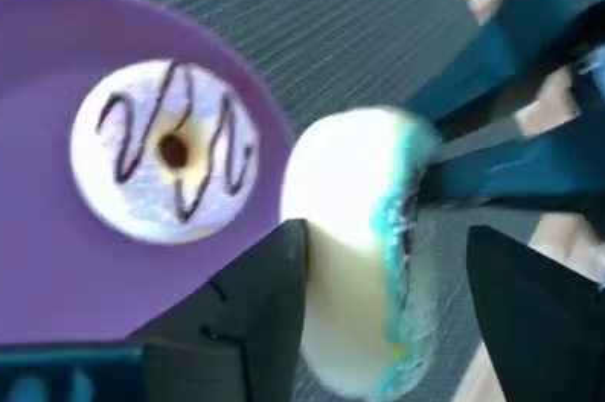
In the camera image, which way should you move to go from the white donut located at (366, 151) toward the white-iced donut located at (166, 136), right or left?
left

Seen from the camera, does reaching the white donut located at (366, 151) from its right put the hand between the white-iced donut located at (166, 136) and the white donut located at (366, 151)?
no

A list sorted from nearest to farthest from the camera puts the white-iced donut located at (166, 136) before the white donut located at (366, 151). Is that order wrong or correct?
wrong

